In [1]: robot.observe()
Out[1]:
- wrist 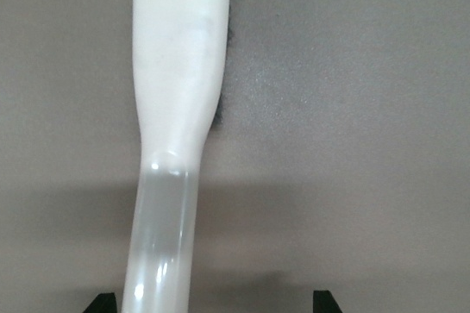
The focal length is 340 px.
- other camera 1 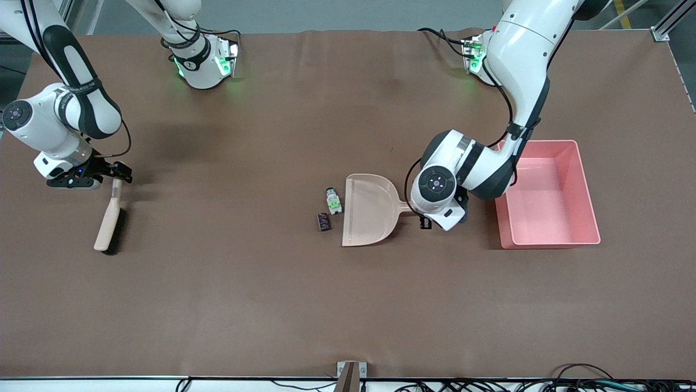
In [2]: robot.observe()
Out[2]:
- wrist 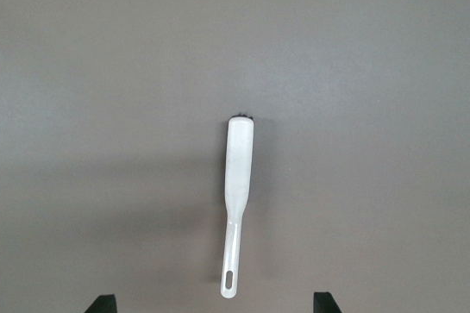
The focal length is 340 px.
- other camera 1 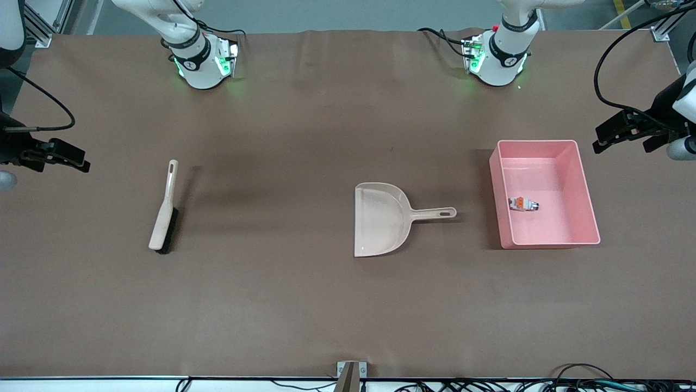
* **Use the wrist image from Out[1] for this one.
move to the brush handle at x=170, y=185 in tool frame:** Left: 1.5 cm, up: 6.0 cm, back: 2.7 cm.
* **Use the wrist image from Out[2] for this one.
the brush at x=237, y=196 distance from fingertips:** 35.4 cm.
